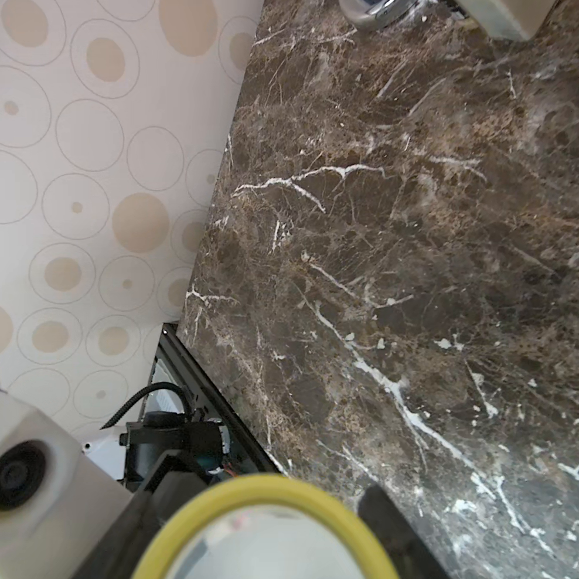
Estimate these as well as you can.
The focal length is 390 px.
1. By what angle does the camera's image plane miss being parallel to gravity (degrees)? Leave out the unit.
39
